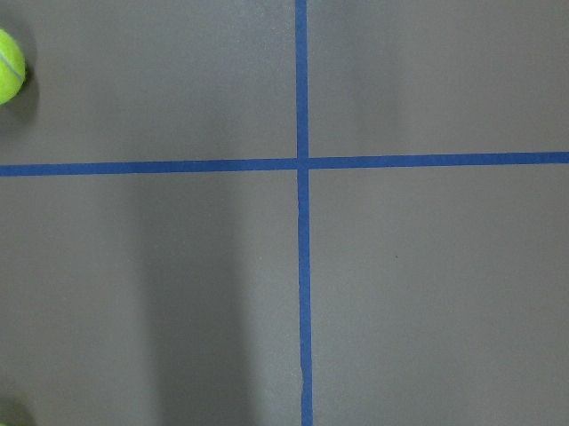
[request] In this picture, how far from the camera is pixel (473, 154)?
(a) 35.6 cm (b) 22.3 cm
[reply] a
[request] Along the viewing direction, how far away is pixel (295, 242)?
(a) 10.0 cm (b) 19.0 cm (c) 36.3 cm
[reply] c
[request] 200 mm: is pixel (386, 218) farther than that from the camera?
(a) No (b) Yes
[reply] b
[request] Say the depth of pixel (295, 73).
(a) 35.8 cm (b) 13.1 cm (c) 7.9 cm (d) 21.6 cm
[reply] a
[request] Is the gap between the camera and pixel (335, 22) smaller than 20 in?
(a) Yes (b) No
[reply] a
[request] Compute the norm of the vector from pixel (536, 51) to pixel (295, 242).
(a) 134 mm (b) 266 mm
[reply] b
